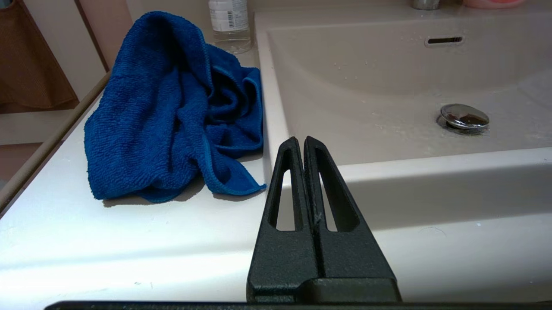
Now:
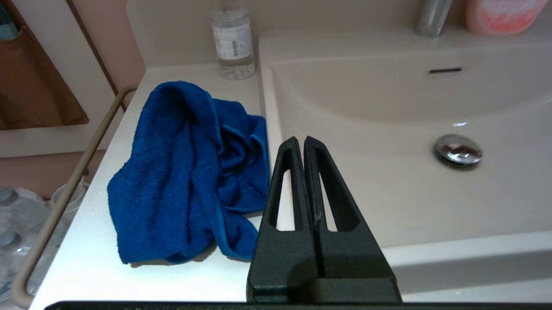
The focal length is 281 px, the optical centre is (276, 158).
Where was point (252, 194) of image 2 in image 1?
[244, 141]
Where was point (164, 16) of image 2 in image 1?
out of view
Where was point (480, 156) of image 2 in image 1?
[487, 122]
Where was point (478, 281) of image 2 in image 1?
[500, 212]
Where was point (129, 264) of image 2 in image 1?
[101, 201]
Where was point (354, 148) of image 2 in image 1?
[354, 117]
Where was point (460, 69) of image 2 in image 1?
[461, 39]
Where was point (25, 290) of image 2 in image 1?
out of view
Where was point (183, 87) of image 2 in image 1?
[171, 17]
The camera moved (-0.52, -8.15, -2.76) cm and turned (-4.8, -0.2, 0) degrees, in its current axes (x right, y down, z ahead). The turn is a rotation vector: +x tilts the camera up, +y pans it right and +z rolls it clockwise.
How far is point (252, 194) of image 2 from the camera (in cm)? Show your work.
Match in image 1: (244, 141)
Lens distortion: small
Corrected for the turn = (244, 141) rotated by (4.8, 0.2, 0) degrees = (245, 117)
Parallax in y = 117 - 194 = -77 px
Pixels from centre = 117 - 158 = -41 px
Depth = (focal length · move down - pixels from centre · move ahead) / parallax = (281 · (-8.15) - (-41) · (-2.76)) / (-77) = (-2290.15 - 113.16) / (-77) = -2403.31 / (-77) = 31.2 cm
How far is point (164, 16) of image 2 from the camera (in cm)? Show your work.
Match in image 1: out of view, so can't triangulate
Depth by eye ≈ 49.2 cm
